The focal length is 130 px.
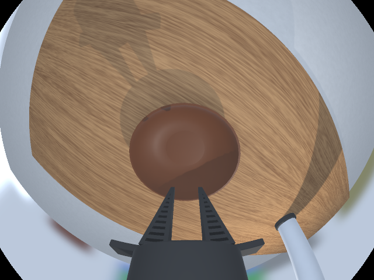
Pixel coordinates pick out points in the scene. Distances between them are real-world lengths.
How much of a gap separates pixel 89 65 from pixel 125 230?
2.14 m

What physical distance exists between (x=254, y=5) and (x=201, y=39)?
1.03m

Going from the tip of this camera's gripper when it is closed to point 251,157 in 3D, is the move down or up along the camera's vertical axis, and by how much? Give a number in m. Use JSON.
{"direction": "up", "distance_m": 0.020}

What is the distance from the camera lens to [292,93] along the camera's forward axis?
189 mm

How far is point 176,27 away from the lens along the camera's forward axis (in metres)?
0.16

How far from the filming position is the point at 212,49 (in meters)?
0.17

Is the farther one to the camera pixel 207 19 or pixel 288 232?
pixel 288 232

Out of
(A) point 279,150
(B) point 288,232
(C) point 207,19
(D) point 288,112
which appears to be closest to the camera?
(C) point 207,19

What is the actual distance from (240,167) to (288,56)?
24.1cm

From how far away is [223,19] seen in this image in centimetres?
14.9

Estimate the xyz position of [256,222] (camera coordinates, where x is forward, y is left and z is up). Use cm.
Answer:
(33.4, -22.3, -26.8)

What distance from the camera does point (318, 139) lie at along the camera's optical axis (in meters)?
0.22

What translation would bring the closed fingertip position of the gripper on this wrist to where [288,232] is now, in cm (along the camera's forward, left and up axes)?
(13.4, -33.3, -25.0)

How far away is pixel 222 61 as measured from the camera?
7.05 inches

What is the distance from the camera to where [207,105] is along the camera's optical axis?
8.15 inches

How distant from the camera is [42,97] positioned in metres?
0.19

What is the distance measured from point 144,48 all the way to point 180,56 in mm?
61

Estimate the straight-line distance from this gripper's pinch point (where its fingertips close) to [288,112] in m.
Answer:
0.23

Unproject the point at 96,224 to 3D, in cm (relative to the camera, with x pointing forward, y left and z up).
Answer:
(156.6, 150.2, -140.5)

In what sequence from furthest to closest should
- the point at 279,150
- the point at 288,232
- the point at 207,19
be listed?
the point at 288,232
the point at 279,150
the point at 207,19

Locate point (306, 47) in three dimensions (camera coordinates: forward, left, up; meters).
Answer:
(0.609, -1.008, 0.781)

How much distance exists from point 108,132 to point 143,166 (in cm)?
9.7

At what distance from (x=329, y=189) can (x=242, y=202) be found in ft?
1.49

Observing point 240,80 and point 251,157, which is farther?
point 251,157

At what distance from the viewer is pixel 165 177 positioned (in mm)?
241

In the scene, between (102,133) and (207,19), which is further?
(102,133)

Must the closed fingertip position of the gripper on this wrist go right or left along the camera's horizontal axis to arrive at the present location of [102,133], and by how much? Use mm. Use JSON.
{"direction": "left", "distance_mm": 166}
